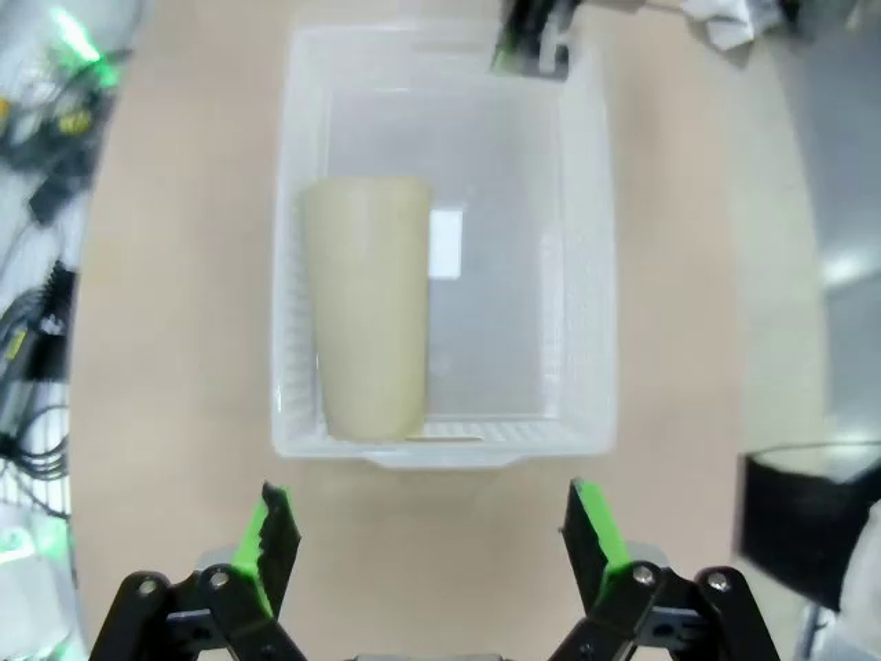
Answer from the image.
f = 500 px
the tan cup broader than 5 inches
no

